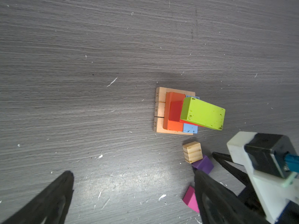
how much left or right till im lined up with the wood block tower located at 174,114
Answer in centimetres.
right: 6.7 centimetres

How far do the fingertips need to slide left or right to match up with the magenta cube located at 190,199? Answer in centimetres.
right: 10.9 centimetres

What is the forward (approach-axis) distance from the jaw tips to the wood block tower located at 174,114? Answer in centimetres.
10.5 centimetres

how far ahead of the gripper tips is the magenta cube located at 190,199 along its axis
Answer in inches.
2.8 inches

